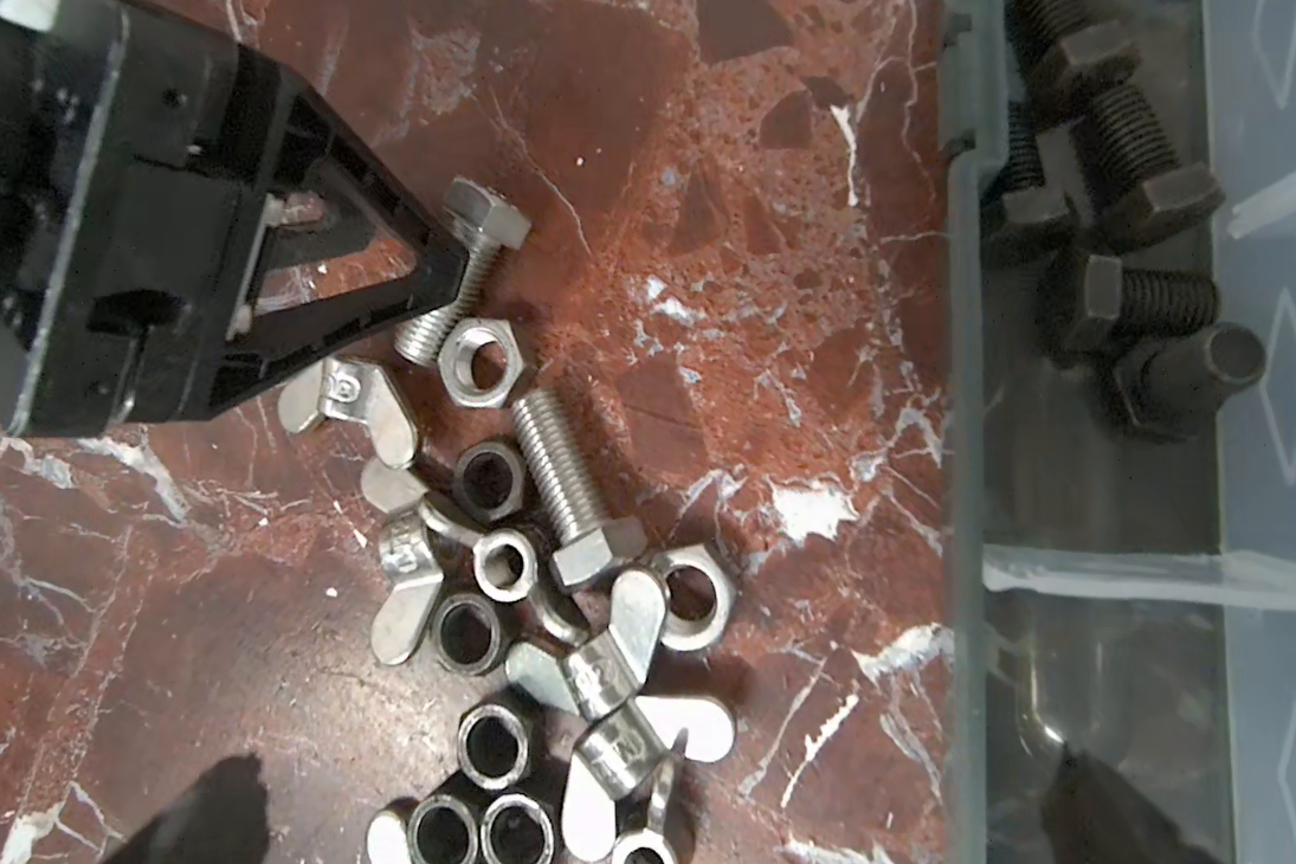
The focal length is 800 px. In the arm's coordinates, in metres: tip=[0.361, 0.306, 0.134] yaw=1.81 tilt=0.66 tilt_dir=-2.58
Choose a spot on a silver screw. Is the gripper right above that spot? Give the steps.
Silver screw: at (492, 227)
Where the gripper would land: (749, 616)
Gap right in the image ≈ -0.065 m
Gap up in the image ≈ 0.097 m
Image right, in the arm's axes = (cos(yaw), sin(yaw)) = (cos(1.81), sin(1.81)) = (-0.237, 0.972)
Image up, in the arm's axes = (-sin(yaw), cos(yaw)) = (-0.972, -0.237)
Move = gap right × image right + gap up × image up = -0.065 × (-0.237, 0.972) + 0.097 × (-0.972, -0.237) = (-0.079, -0.086) m
New position = tip + move = (0.361, 0.306) + (-0.079, -0.086) = (0.282, 0.220) m
Distance to move = √((-0.079)² + (-0.086)²) = 0.117 m
Lined up (within 0.02 m)? 0.117 ≥ 0.02, so no
